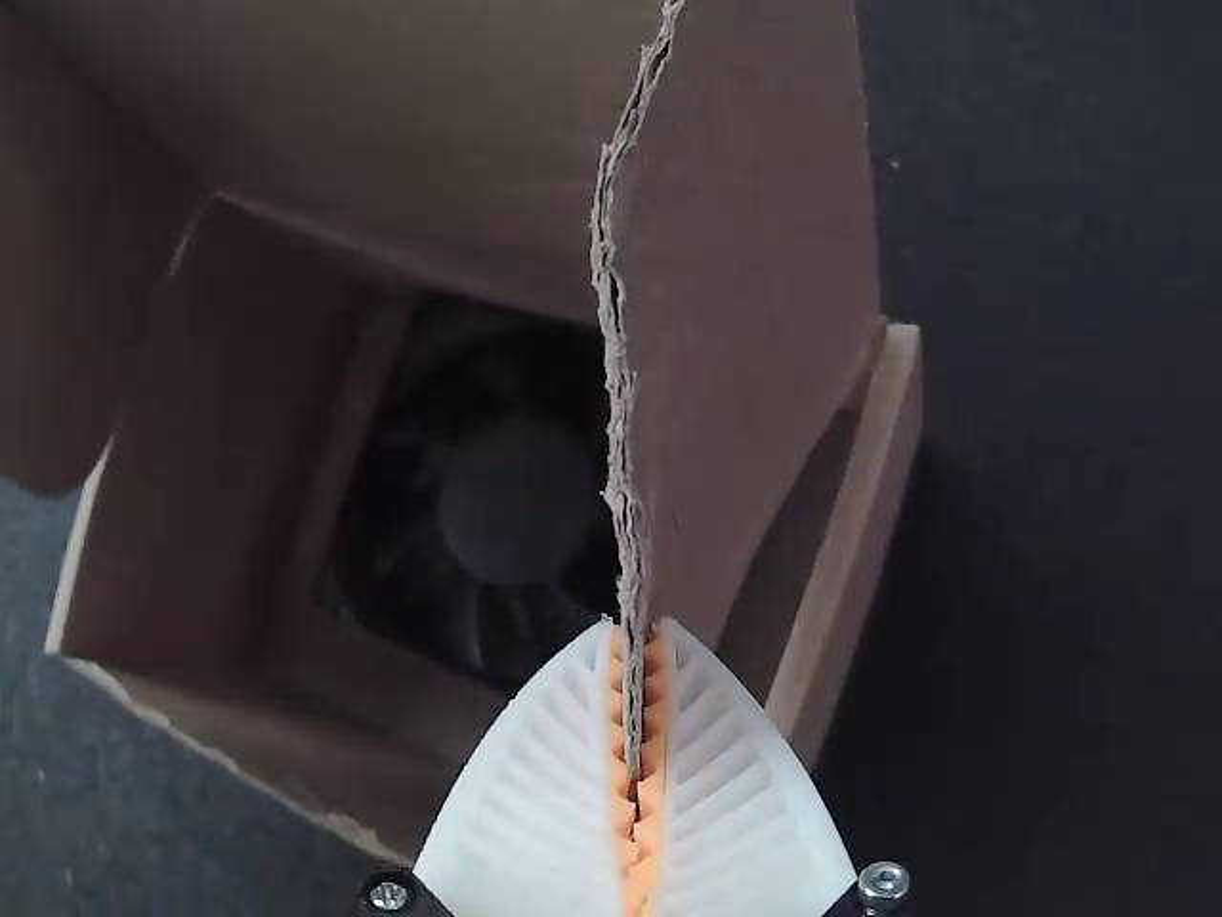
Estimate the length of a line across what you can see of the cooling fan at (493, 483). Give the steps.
Physical size ≈ 9.1 cm
Edges: (452, 665), (532, 318)
Size in pixels = √((532 - 452)² + (665 - 318)²) = 356 px
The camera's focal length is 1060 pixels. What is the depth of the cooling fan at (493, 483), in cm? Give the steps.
Distance from the camera = focal length × physical size / size in pixels = 1060 × 9.1 / 356 = 27.1 cm
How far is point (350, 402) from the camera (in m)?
0.307
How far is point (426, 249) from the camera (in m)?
0.248
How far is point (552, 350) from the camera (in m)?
0.267
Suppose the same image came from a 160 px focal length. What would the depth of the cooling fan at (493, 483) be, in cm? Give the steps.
Distance from the camera = focal length × physical size / size in pixels = 160 × 9.1 / 356 = 4.1 cm
